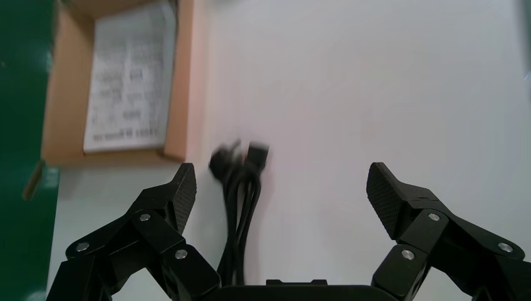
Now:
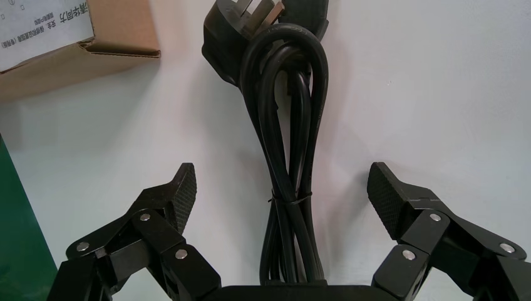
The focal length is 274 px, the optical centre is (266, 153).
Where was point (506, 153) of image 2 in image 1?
[358, 215]
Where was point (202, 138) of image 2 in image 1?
[214, 195]
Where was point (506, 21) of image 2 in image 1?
[352, 158]
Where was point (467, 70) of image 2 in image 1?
[340, 176]
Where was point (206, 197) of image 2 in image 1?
[209, 230]
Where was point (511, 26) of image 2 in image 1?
[354, 160]
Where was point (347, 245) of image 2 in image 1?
[285, 265]
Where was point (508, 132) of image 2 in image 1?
[358, 205]
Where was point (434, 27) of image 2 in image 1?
[326, 156]
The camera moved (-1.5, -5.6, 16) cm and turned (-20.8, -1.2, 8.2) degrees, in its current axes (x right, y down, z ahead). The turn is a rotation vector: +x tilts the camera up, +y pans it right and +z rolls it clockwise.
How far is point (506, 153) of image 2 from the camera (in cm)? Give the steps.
Match in image 1: (358, 215)
Lens distortion: small
Corrected for the turn = (358, 215) rotated by (20.8, 1.2, -8.2) degrees = (365, 100)
Parallax in x = 365 - 506 = -141 px
Pixels from centre = 365 - 266 = 99 px
Depth = (focal length · move right - pixels from centre · move ahead) / parallax = (274 · (-1.5) - 99 · 16) / (-141) = (-411 - 1584) / (-141) = -1995 / (-141) = 14.1 cm
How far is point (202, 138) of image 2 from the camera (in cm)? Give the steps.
Match in image 1: (214, 195)
Lens distortion: small
Corrected for the turn = (214, 195) rotated by (20.8, 1.2, -8.2) degrees = (219, 101)
Parallax in y = 101 - 138 = -37 px
Pixels from centre = 101 - 153 = -52 px
Depth = (focal length · move down - pixels from centre · move ahead) / parallax = (274 · (-5.6) - (-52) · 16) / (-37) = (-1534.4 - (-832)) / (-37) = -702.4 / (-37) = 19.0 cm
